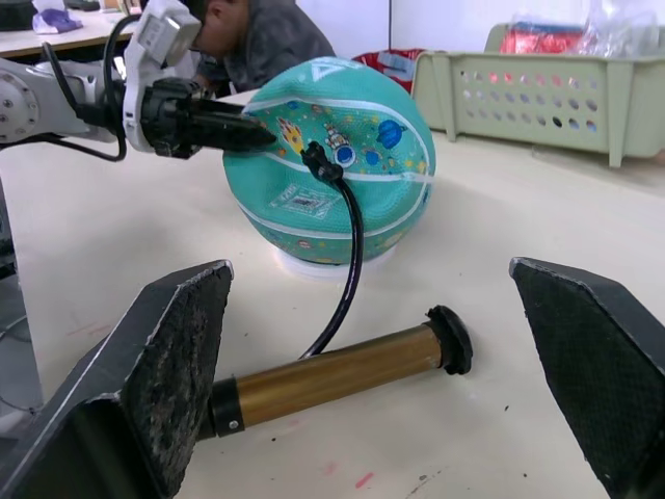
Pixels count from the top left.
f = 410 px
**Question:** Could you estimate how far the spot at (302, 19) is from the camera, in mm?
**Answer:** 1068mm

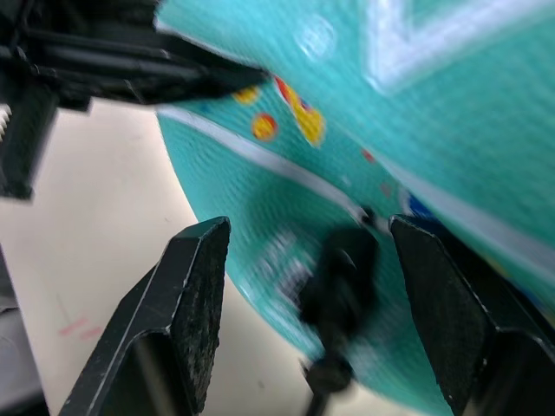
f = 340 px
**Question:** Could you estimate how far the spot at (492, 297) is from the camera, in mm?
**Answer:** 61mm

